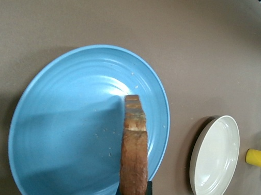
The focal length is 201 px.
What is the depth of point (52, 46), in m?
0.202
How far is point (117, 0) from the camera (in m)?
0.246
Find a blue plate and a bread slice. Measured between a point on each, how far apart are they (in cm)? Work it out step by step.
Blue plate: pixel (64, 146), depth ≈ 21.7 cm
Bread slice: pixel (134, 156), depth ≈ 12.8 cm
Offset across the image ≈ 8.2 cm
Depth offset = 21.7 − 12.8 = 8.9 cm
Straight-line distance = √(offset across the image² + depth offset²) = √(8.2² + 8.9²) = 12.1 cm
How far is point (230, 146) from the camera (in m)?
0.508
